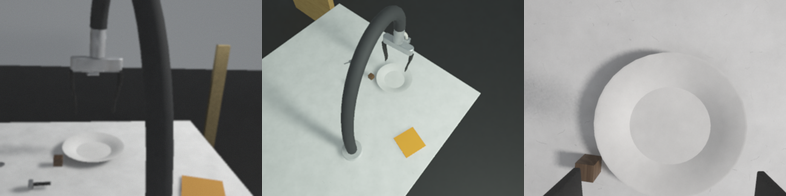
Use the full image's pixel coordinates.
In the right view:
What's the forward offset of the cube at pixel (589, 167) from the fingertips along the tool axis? about 10.0 centimeters
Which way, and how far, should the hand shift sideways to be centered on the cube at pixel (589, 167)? 9.8 centimeters left
